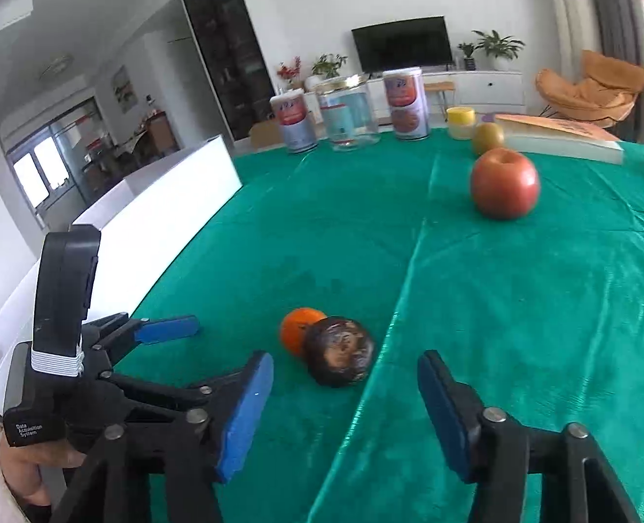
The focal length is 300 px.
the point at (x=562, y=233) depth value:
19.5 centimeters.
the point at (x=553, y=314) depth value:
14.6 centimeters.
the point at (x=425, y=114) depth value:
42.8 centimeters.
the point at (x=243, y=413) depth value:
8.0 centimeters.
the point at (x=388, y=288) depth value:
21.0 centimeters.
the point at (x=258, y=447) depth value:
14.2 centimeters.
